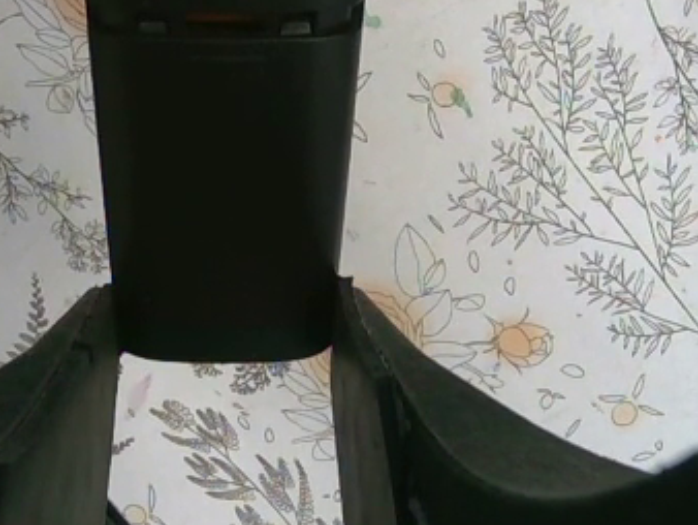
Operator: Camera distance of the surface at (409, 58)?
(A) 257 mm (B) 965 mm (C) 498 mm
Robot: (A) 257 mm
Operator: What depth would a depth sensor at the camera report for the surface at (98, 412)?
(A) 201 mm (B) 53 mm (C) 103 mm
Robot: (C) 103 mm
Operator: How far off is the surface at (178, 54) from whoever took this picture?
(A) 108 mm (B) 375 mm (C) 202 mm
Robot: (A) 108 mm
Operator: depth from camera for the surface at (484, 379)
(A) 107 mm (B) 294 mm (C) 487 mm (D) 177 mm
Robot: (B) 294 mm
